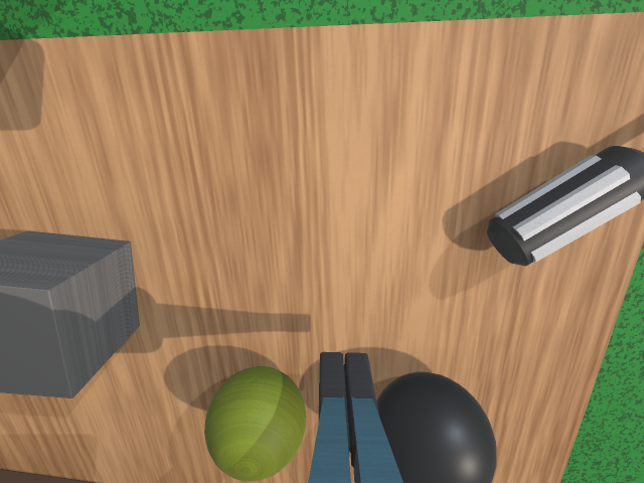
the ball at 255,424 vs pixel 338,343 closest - The ball at 255,424.
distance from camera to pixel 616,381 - 16 cm.
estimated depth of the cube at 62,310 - 10 cm.
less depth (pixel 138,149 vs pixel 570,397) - Pixel 138,149.
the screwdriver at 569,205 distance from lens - 10 cm.
